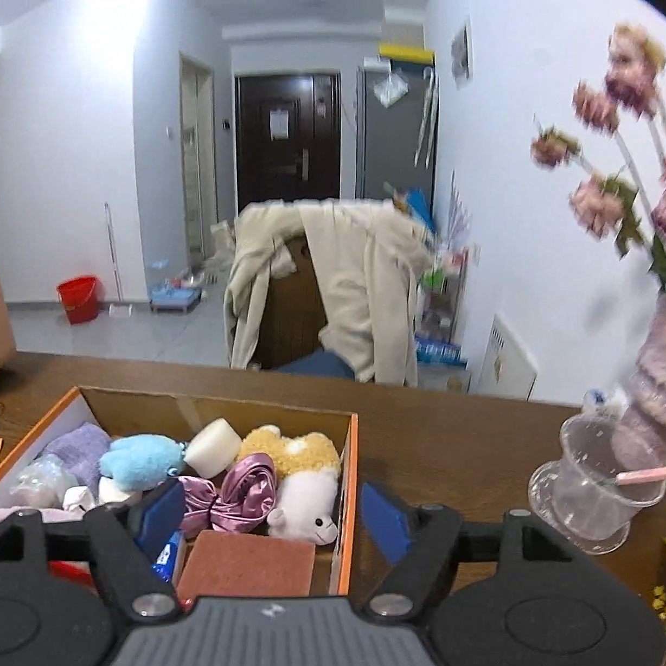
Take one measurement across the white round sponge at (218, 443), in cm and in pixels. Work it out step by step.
Real size ≈ 5.7 cm
Opposite edges: (193, 469), (233, 429)
Apparent size = √((233 − 193)² + (469 − 429)²) = 57 px
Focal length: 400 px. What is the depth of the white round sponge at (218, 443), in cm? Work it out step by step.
Depth = focal length × real size / apparent size = 400 × 5.7 / 57 = 40.0 cm
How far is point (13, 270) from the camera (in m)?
2.779
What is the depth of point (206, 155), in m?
3.400
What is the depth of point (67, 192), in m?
2.375
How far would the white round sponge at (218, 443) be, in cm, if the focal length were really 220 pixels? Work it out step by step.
Depth = focal length × real size / apparent size = 220 × 5.7 / 57 = 22.0 cm
